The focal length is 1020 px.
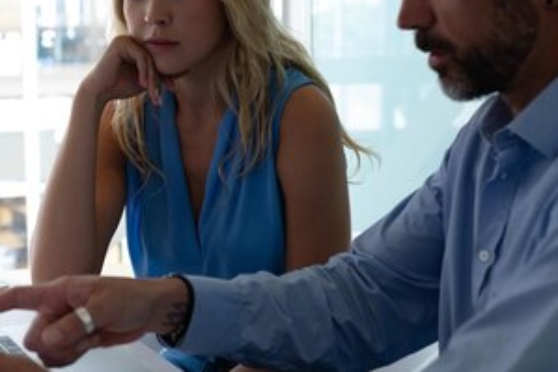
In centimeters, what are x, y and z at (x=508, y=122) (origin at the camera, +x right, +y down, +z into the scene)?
(28, -8, 127)

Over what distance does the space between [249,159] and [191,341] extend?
56 centimetres

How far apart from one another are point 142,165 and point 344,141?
379 mm

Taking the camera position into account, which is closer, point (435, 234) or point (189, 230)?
point (435, 234)

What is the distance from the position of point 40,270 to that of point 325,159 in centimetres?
55

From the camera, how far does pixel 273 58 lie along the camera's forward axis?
6.24 feet

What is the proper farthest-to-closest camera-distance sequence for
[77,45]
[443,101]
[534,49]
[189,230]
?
[77,45]
[443,101]
[189,230]
[534,49]

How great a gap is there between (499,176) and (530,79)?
0.12 m

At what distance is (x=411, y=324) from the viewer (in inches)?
55.7

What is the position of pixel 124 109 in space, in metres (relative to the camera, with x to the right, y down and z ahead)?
(-0.31, -0.15, 2.00)

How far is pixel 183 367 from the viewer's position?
1766 mm

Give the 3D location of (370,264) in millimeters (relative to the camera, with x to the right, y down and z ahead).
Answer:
(124, 107, 1421)

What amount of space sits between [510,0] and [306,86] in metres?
0.73

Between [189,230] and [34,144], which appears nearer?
[189,230]

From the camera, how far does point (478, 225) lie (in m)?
1.24

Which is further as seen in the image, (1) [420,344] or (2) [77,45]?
(2) [77,45]

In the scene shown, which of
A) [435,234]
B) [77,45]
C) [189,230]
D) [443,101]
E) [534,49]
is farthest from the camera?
[77,45]

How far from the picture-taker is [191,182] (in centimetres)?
188

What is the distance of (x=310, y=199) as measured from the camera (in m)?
1.77

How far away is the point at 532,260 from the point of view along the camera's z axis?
39.2 inches

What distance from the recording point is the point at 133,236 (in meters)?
1.93

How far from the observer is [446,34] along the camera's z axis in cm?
120

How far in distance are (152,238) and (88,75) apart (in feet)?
1.12
